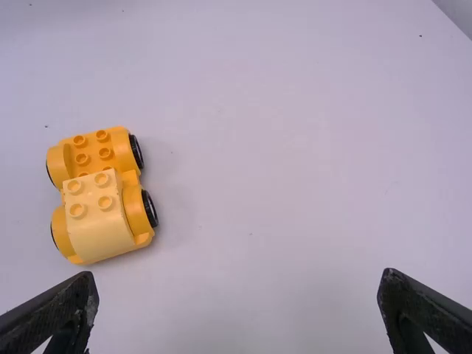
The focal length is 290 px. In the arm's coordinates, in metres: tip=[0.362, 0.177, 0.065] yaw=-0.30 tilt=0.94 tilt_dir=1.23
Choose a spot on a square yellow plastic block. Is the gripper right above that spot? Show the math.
Square yellow plastic block: pixel (100, 235)
Going straight down, the gripper lands at: (230, 308)
Error right in the image ~ -0.077 m
Error up in the image ~ 0.037 m
Image right, in the arm's axes = (cos(yaw), sin(yaw)) = (cos(-0.30), sin(-0.30)) = (0.955, -0.296)
Image up, in the arm's axes = (-sin(yaw), cos(yaw)) = (0.296, 0.955)
Move = error right * image right + error up * image up = -0.077 * (0.955, -0.296) + 0.037 * (0.296, 0.955) = (-0.063, 0.058) m
Goal = tip + move = (0.362, 0.177) + (-0.063, 0.058) = (0.299, 0.235) m
Length of the move = sqrt((-0.063)**2 + 0.058**2) = 0.086 m
Lined up (within 0.02 m)? 0.086 >= 0.02, so no
